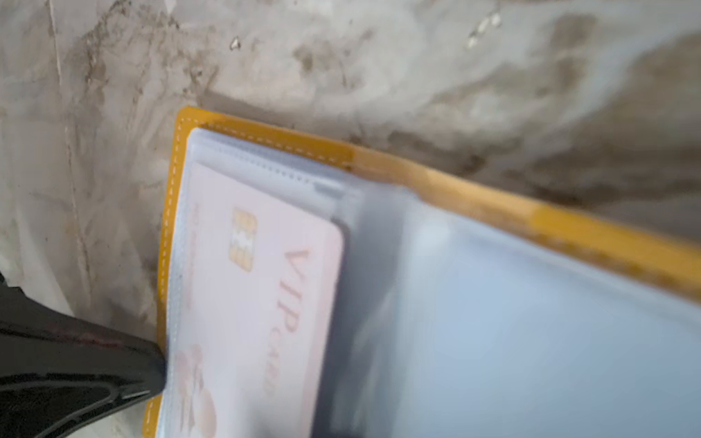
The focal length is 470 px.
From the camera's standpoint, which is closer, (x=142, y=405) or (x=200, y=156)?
(x=200, y=156)

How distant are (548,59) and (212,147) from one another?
0.235 ft

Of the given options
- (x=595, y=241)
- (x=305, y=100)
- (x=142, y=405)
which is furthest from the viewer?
(x=142, y=405)

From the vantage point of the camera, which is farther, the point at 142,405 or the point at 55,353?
the point at 142,405

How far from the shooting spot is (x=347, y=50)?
9.9 cm

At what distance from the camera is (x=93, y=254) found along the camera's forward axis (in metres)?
0.172

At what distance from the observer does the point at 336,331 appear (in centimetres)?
8.9

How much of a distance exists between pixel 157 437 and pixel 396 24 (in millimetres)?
124

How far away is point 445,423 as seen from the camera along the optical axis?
79mm

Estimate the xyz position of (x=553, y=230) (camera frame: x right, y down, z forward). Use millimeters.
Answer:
(28, 2, 75)

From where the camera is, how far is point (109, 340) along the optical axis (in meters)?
0.124

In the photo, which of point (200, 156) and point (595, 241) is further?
point (200, 156)

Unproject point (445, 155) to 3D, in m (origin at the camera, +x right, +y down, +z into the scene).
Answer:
(0.015, -0.010, 0.088)

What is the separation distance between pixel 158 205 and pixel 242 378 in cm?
6.7

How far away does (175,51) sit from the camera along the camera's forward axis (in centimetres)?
13.5

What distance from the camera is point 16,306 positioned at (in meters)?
0.119

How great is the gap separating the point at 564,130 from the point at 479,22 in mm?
22

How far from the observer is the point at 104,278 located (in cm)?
16.6

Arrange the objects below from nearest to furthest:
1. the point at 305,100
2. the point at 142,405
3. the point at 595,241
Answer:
the point at 595,241, the point at 305,100, the point at 142,405

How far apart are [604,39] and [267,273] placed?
6.5 cm

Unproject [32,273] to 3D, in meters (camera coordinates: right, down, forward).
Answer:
(-0.166, 0.027, 0.215)

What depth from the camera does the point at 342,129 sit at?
100 mm

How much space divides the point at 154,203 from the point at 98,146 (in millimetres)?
47
